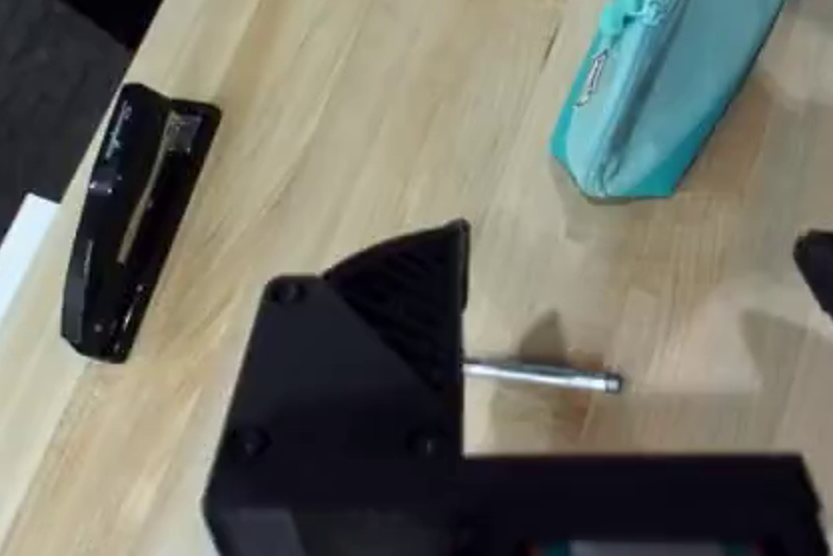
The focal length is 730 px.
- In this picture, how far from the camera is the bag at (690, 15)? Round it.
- About 0.35 metres.
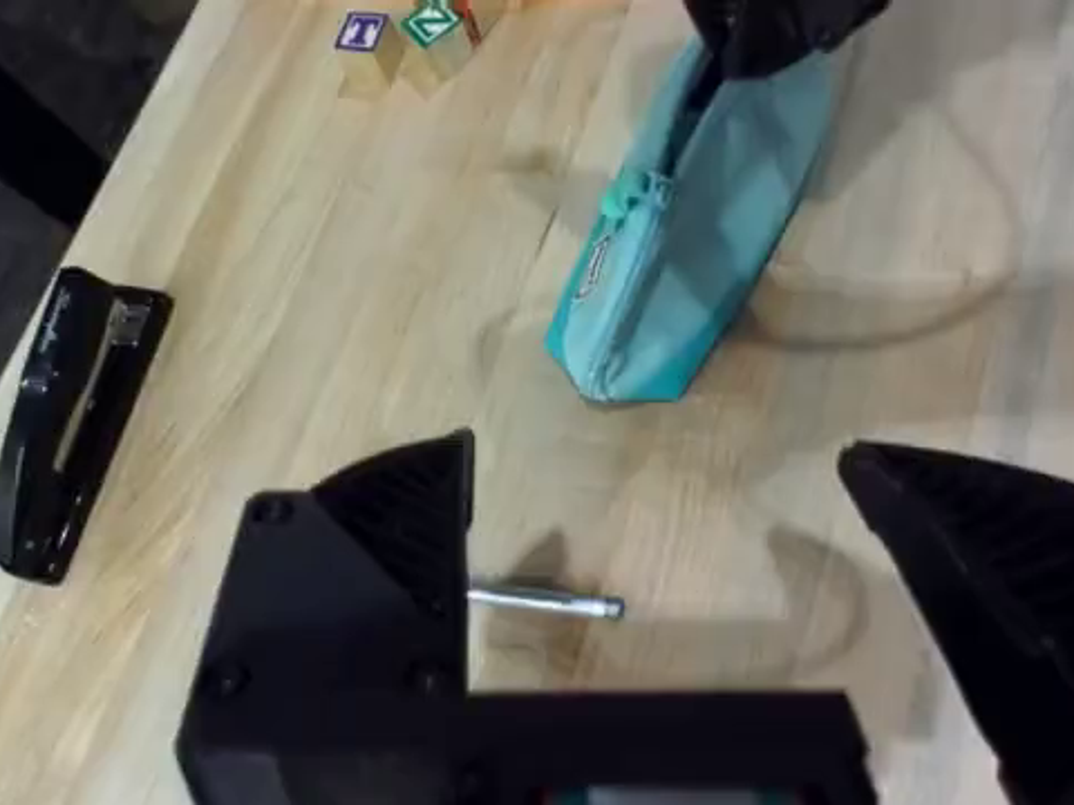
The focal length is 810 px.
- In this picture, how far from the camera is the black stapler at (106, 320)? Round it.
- About 0.47 metres.
